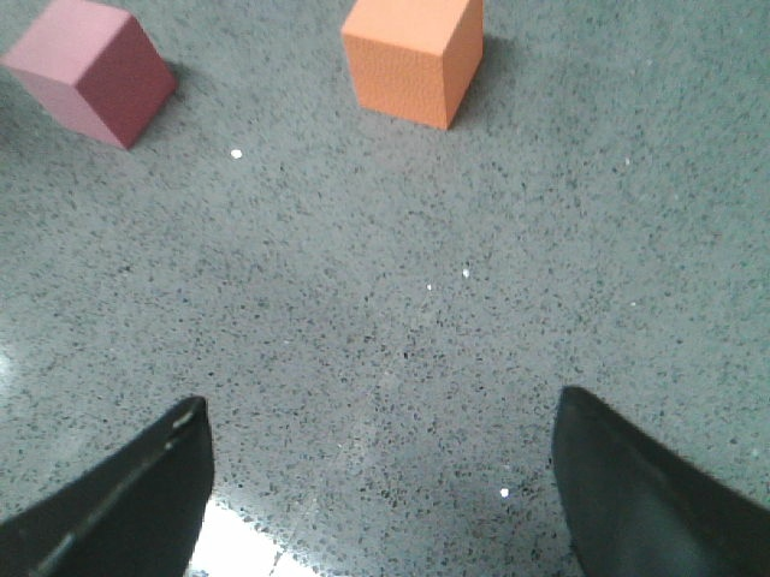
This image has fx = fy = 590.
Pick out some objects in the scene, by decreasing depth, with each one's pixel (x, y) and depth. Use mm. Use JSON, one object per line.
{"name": "pink block", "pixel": [93, 66], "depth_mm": 342}
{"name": "orange block", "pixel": [416, 60], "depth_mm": 318}

